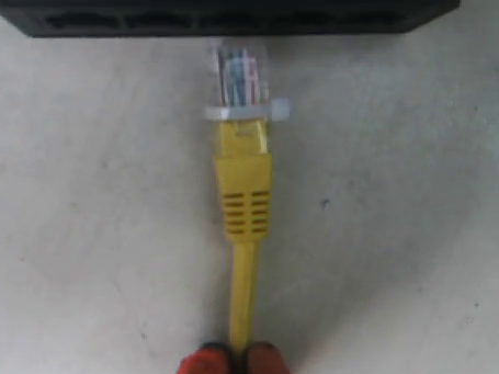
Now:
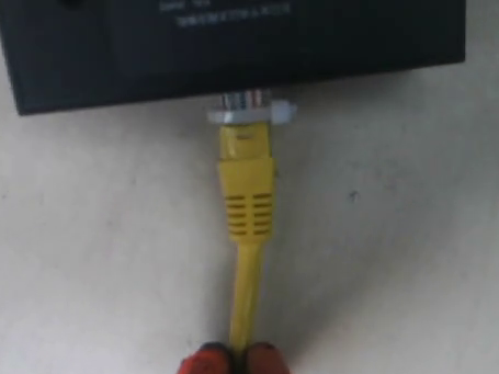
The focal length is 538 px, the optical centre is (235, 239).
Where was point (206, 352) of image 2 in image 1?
on the gripper
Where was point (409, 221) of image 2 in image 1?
[377, 234]
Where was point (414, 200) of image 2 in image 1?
[383, 214]
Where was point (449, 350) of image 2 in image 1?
[400, 362]
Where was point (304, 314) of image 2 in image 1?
[267, 315]
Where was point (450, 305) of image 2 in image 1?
[406, 319]
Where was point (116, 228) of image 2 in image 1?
[87, 211]
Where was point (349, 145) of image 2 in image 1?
[328, 154]
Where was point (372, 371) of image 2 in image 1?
out of view
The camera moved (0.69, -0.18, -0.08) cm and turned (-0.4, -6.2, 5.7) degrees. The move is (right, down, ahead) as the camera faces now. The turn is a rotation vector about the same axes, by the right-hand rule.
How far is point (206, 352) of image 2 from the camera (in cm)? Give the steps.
Match in image 1: it moves with the camera, so can't triangulate
Estimated depth ≈ 10.8 cm
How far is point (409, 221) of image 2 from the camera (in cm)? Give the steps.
Match in image 1: (377, 234)
Lens distortion: small
With the camera's turn undone = (377, 234) rotated by (0.4, 6.2, -5.7) degrees = (440, 212)
Parallax in x = 440 − 409 = 31 px
Pixels from centre = 440 − 235 = 205 px
Depth = (focal length × move right − pixels from centre × move ahead) ÷ parallax = (538 × 0.69 − 205 × (-0.08)) ÷ 31 = (371.22 − (-16.4)) ÷ 31 = 387.62 ÷ 31 = 12.5 cm
